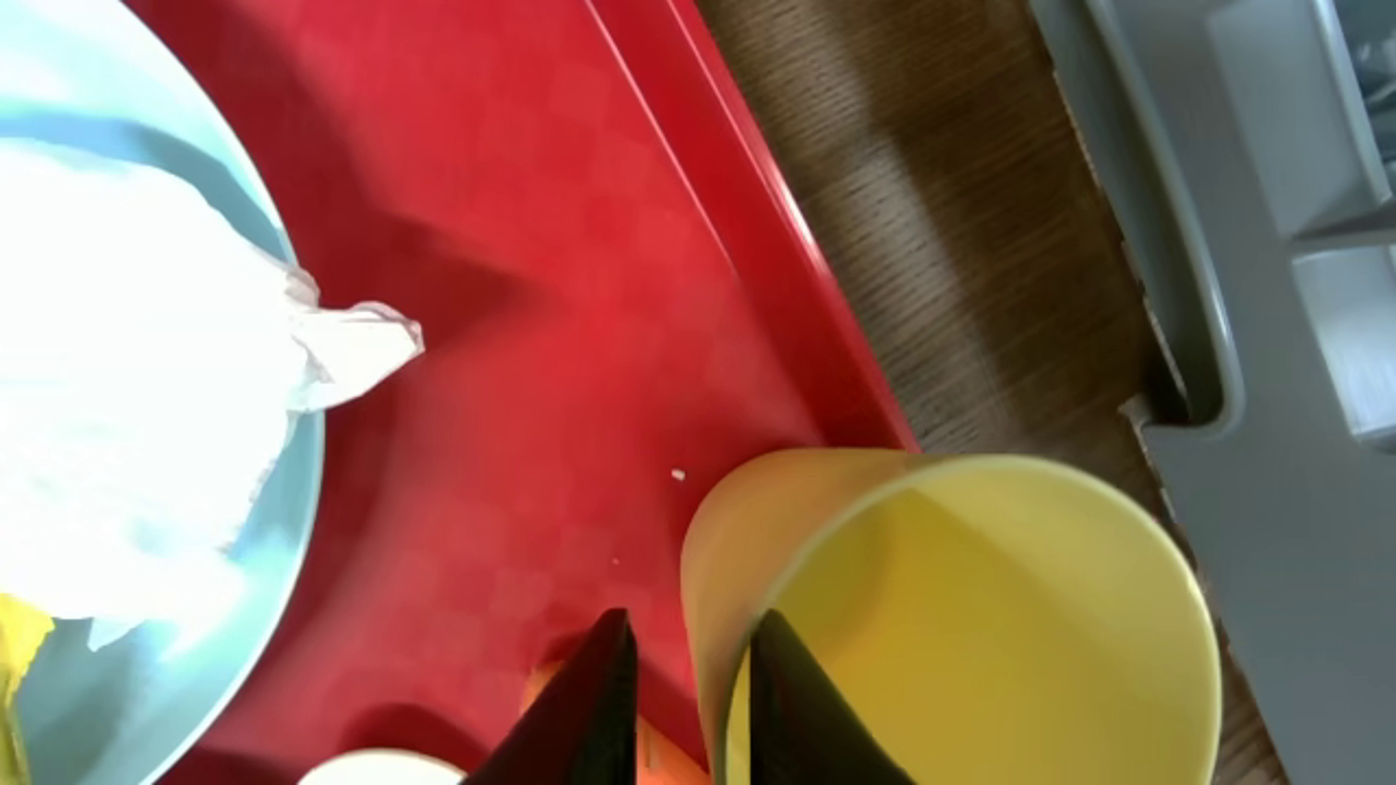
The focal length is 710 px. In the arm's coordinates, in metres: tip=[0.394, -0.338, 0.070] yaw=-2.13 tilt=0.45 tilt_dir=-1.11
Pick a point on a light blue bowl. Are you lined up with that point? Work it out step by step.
Light blue bowl: at (99, 90)
Going straight down, the gripper lands at: (615, 512)
Offset right in the image ~ -0.093 m
Offset up in the image ~ 0.082 m
Image right, in the arm's axes = (cos(yaw), sin(yaw)) = (cos(-2.13), sin(-2.13)) = (-0.531, -0.848)
Image up, in the arm's axes = (-sin(yaw), cos(yaw)) = (0.848, -0.531)
Move = offset right * image right + offset up * image up = -0.093 * (-0.531, -0.848) + 0.082 * (0.848, -0.531) = (0.119, 0.035) m
Goal = tip + move = (0.394, -0.338) + (0.119, 0.035) = (0.513, -0.303) m
Length of the move = sqrt(0.119**2 + 0.035**2) = 0.124 m
Lined up (within 0.02 m)? 0.124 >= 0.02, so no
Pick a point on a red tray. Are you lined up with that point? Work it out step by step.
Red tray: at (511, 153)
Going straight down, the gripper lands at: (615, 512)
Offset right in the image ~ -0.023 m
Offset up in the image ~ 0.081 m
Image right, in the arm's axes = (cos(yaw), sin(yaw)) = (cos(-2.13), sin(-2.13)) = (-0.531, -0.848)
Image up, in the arm's axes = (-sin(yaw), cos(yaw)) = (0.848, -0.531)
Move = offset right * image right + offset up * image up = -0.023 * (-0.531, -0.848) + 0.081 * (0.848, -0.531) = (0.081, -0.024) m
Goal = tip + move = (0.394, -0.338) + (0.081, -0.024) = (0.475, -0.362) m
Length of the move = sqrt(0.081**2 + (-0.024)**2) = 0.084 m
Lined up (within 0.02 m)? 0.084 >= 0.02, so no
